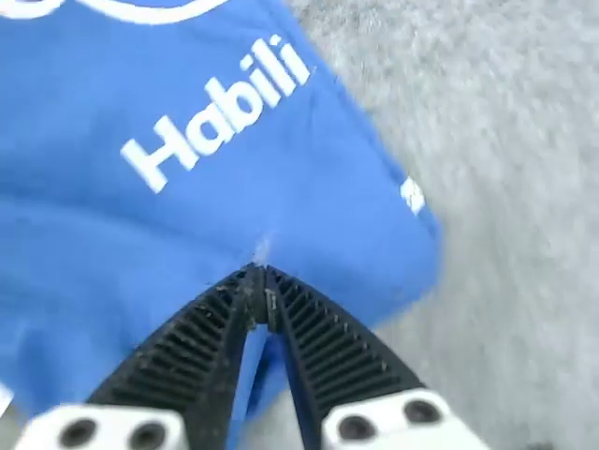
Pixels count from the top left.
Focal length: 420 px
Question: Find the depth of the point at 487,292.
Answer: 0.184 m

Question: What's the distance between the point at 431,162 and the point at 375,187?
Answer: 0.024 m

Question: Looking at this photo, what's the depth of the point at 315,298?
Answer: 0.111 m

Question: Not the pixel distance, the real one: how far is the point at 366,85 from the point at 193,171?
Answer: 0.073 m

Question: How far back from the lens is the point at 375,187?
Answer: 0.170 m

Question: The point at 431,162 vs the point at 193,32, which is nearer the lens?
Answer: the point at 193,32

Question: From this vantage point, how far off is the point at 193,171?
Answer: 0.155 m

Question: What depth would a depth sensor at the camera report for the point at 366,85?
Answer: 0.162 m

